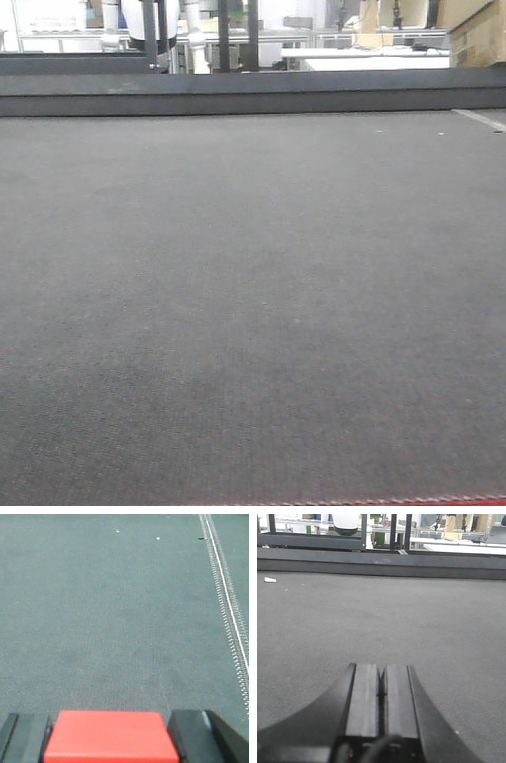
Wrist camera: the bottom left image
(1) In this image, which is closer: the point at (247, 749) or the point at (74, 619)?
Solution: the point at (247, 749)
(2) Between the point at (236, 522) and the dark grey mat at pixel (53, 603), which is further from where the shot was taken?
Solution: the point at (236, 522)
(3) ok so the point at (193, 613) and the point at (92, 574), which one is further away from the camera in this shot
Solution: the point at (92, 574)
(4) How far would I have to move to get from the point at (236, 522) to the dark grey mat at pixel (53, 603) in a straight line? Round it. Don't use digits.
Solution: eighteen inches
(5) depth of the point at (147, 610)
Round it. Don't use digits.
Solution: twenty-three inches
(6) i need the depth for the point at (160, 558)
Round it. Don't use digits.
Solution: twenty-eight inches
